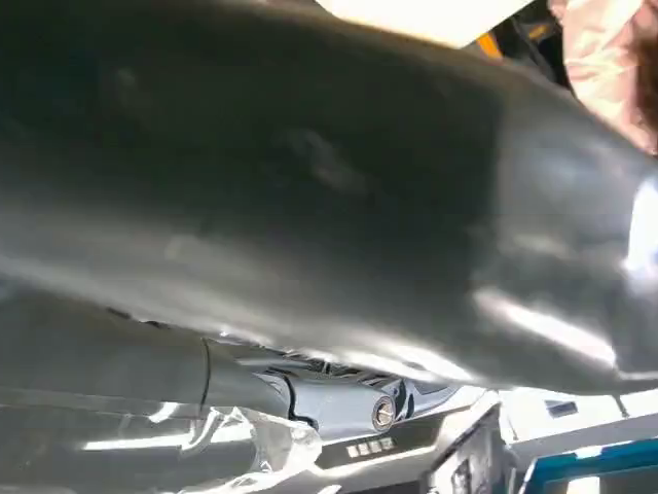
> From the camera, how far is the spot at pixel (x=627, y=86)?
roughly 926 millimetres
> Tell me how far it is between the spot at pixel (x=592, y=93) and the spot at pixel (x=620, y=79).
roughly 59 millimetres
> What's the z-distance of the spot at pixel (x=620, y=79) from the camera?
roughly 922 millimetres
> Checking: how far is the spot at pixel (x=632, y=116) from my camera right now?
roughly 947 millimetres
> Which has more distance from the camera: the spot at pixel (x=592, y=93) or the spot at pixel (x=337, y=461)?
the spot at pixel (x=337, y=461)
